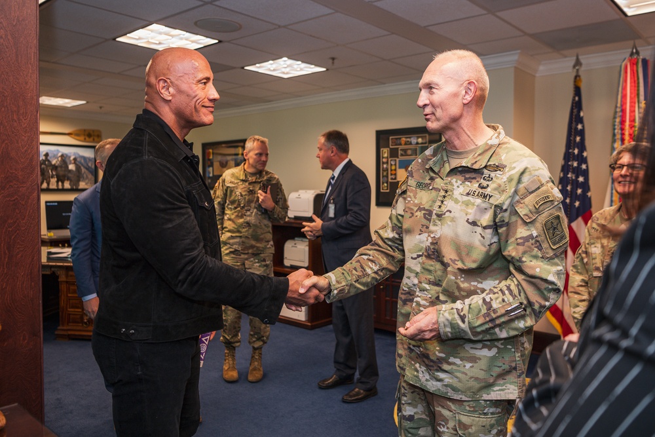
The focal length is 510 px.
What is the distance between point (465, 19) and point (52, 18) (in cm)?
304

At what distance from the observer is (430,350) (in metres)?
1.58

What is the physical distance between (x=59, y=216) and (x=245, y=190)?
4.15 m

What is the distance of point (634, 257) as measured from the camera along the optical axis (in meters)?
0.54

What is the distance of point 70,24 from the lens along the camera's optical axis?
13.0 ft

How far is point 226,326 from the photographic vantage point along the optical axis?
387cm

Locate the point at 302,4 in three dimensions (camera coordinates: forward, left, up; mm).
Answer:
(3457, 165, 1438)

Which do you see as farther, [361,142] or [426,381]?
[361,142]

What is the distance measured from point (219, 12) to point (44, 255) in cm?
339

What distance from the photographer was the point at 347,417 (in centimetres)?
328

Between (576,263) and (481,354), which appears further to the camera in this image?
(576,263)

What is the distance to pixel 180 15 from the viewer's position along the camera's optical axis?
3709 millimetres

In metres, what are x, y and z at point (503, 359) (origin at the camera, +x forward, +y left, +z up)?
(1.51, -0.52, -0.42)

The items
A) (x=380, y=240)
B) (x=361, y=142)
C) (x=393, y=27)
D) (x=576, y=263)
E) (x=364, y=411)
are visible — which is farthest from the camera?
(x=361, y=142)

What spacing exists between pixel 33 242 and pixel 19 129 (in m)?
0.45

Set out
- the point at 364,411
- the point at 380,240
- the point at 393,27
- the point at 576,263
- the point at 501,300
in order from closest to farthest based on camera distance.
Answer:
the point at 501,300 → the point at 380,240 → the point at 576,263 → the point at 364,411 → the point at 393,27

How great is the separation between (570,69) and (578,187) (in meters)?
1.25

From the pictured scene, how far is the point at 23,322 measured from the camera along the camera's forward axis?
6.75ft

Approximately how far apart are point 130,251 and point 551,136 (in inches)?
184

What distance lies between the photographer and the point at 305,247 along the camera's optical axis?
5.54 m

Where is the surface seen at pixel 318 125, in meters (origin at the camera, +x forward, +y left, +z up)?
(6.87, 0.12, 1.24)

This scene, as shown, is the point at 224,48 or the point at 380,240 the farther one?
the point at 224,48

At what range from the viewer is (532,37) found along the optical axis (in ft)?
13.9
